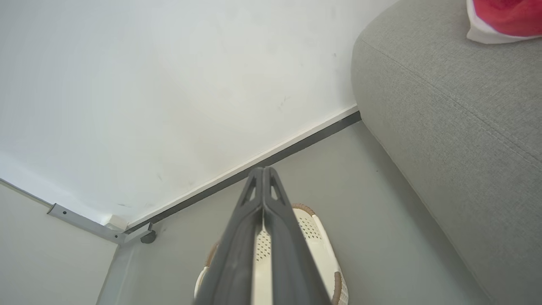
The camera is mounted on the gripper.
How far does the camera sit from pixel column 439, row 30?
roughly 269 mm
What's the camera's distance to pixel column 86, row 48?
roughly 504 mm
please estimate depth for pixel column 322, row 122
roughly 705 mm
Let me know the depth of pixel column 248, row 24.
roughly 504 mm
